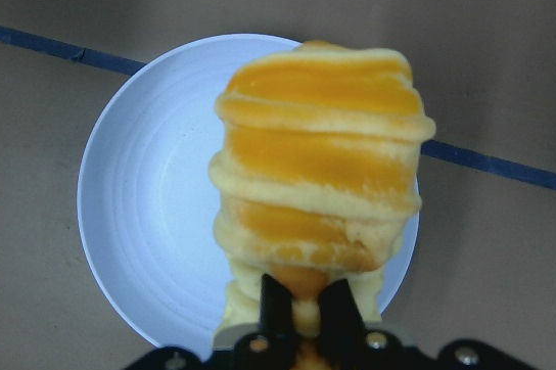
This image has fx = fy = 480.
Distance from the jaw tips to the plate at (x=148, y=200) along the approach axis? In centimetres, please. 14.2
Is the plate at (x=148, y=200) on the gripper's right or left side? left
